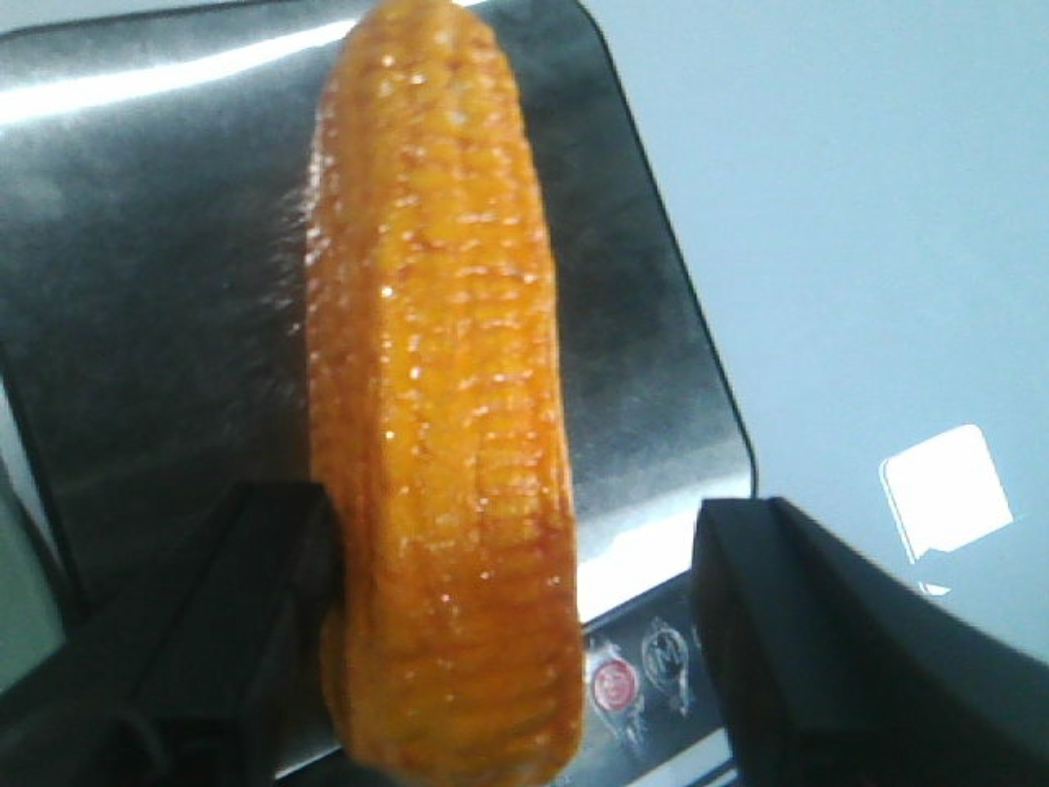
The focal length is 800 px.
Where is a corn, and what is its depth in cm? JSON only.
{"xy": [453, 643], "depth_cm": 11.2}
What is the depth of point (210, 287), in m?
0.150
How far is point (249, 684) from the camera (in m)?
0.073
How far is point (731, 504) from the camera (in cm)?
10.7
